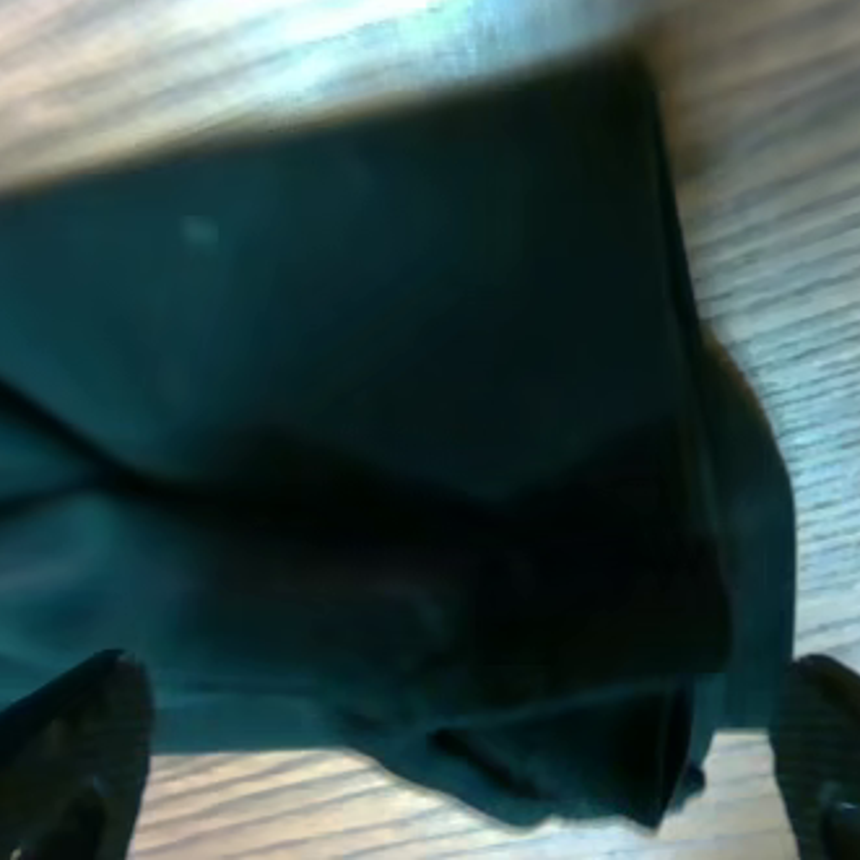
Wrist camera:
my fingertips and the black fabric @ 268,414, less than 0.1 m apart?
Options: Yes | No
Yes
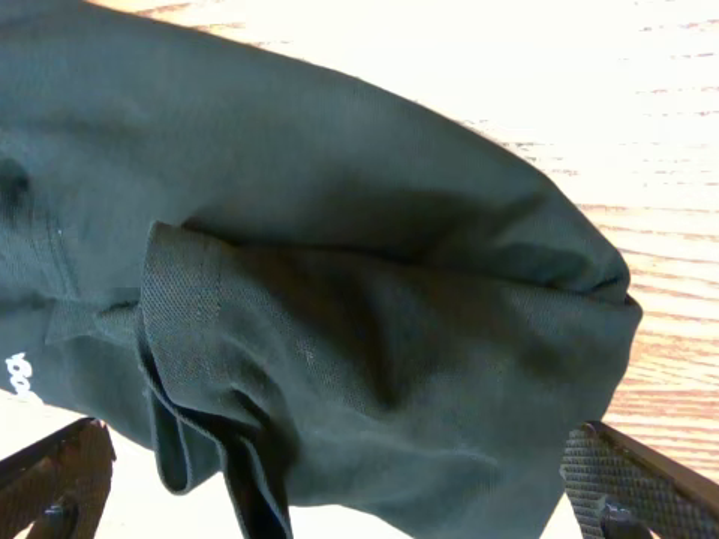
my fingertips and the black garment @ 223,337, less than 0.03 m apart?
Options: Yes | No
No
